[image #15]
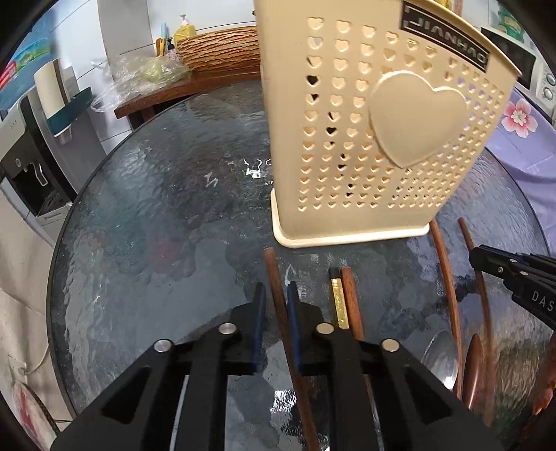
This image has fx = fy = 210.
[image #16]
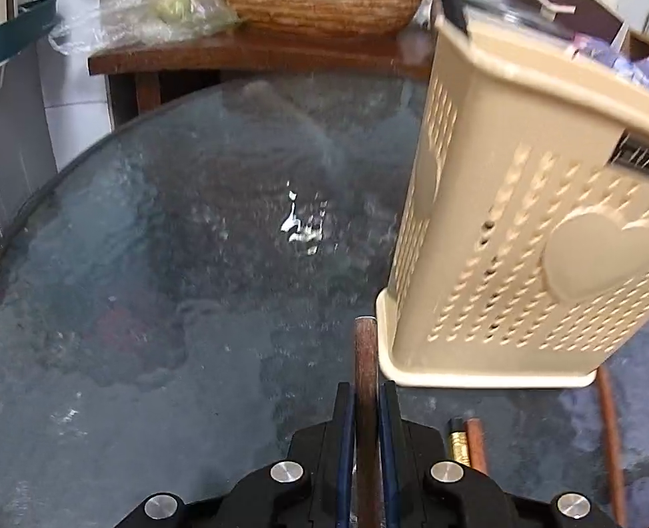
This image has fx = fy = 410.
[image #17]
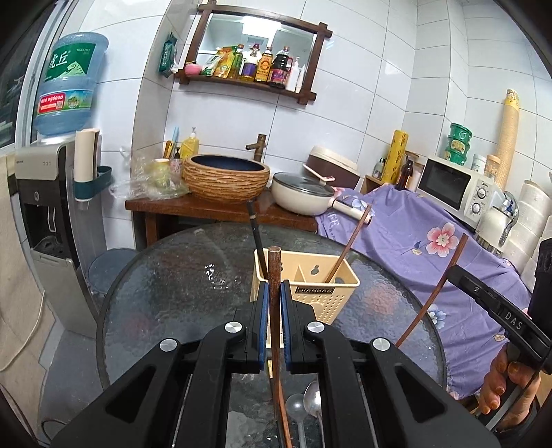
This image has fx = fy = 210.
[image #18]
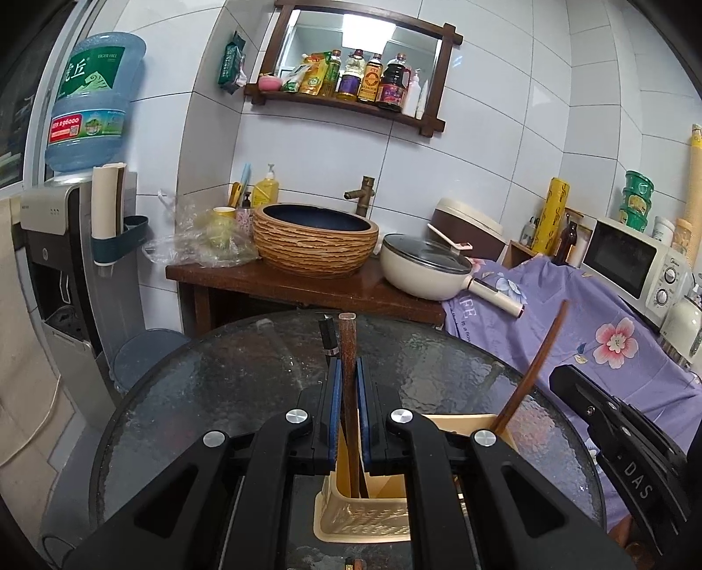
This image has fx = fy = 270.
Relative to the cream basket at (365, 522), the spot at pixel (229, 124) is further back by 24.5 inches.
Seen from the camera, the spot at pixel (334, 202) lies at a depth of 40.3 inches.
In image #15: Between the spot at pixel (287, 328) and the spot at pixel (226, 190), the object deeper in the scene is the spot at pixel (226, 190).
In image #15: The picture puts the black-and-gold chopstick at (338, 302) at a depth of 4.8 inches.
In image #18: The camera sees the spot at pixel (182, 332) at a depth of 30.8 inches.
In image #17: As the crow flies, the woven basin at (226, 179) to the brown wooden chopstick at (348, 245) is 22.3 inches.
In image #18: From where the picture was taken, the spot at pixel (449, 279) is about 27.3 inches away.
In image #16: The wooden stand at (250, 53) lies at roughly 23.1 inches from the camera.
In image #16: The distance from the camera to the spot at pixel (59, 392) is 6.9 inches.
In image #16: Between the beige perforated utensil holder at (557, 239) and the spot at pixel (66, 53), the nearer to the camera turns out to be the beige perforated utensil holder at (557, 239).
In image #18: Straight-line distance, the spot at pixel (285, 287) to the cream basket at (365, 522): 22.6 inches.
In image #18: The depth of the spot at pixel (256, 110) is 32.6 inches.
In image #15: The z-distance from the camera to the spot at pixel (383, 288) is 5.1 inches.
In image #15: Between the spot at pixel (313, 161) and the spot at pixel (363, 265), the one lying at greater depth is the spot at pixel (363, 265).
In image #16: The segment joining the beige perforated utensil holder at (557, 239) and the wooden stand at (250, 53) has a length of 23.7 inches.
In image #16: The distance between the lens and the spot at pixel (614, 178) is 4.1 inches.
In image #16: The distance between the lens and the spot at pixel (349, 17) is 23.1 inches.
